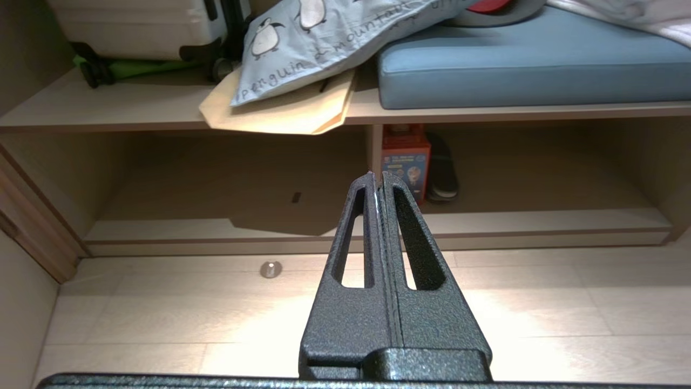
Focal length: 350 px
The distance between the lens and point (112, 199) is 105 centimetres.
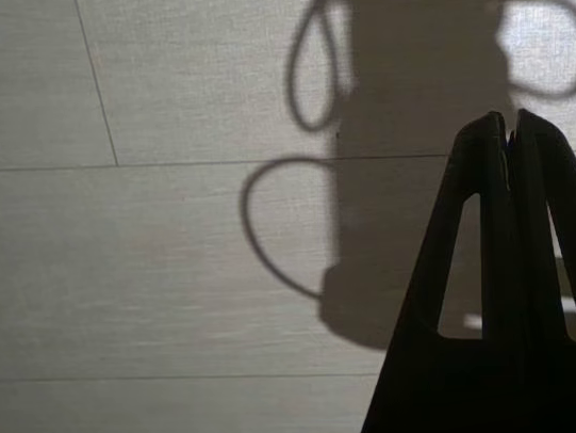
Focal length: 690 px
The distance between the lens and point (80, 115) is 53 centimetres.
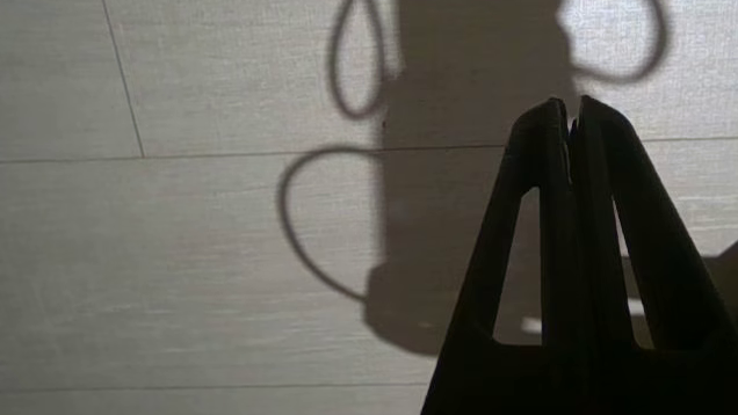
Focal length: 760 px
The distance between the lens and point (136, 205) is 56 centimetres.
